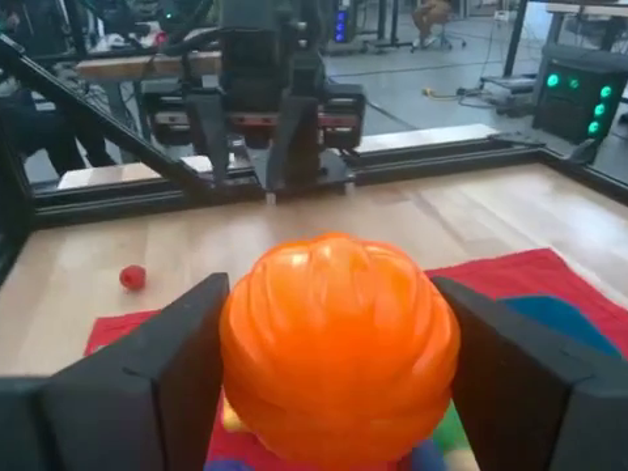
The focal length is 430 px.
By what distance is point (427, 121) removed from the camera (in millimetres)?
3473

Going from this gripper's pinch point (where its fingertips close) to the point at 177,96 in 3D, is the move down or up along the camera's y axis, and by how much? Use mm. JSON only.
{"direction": "up", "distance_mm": 135}

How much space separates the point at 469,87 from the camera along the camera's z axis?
413.8 centimetres

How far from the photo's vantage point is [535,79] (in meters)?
3.803

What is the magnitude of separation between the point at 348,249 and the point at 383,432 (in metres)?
0.037

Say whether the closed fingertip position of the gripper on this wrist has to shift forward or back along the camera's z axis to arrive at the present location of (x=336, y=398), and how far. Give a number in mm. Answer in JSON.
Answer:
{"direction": "back", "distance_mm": 31}

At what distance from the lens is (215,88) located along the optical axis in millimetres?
351

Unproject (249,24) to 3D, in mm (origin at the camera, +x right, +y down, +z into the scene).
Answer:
(-49, -159, 314)

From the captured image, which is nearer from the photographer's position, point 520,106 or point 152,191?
point 152,191

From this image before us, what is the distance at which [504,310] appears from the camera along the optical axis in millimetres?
85

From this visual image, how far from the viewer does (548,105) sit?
327.6 centimetres

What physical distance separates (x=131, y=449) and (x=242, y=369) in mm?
31

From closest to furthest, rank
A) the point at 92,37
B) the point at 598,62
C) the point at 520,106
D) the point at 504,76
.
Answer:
the point at 92,37 → the point at 598,62 → the point at 520,106 → the point at 504,76

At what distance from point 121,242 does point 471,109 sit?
382.8cm

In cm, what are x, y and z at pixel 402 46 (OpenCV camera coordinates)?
(107.3, -232.1, 523.7)

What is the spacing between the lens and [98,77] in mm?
1432

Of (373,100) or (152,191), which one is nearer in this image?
(152,191)

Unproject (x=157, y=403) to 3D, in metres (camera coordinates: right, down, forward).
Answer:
(-0.023, 0.025, 0.061)

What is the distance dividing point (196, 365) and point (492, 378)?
53 mm

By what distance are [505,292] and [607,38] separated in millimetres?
3876

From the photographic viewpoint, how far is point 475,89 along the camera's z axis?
13.285 feet

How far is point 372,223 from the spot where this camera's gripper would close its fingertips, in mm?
398

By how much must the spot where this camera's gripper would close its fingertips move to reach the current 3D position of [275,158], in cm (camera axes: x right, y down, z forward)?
(-3.4, -7.8, 22.1)

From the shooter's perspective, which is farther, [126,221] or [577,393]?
[126,221]

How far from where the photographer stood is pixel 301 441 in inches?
3.23

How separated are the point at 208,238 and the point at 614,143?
3535 millimetres

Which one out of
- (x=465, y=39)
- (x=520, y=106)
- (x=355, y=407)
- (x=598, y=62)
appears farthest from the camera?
(x=465, y=39)
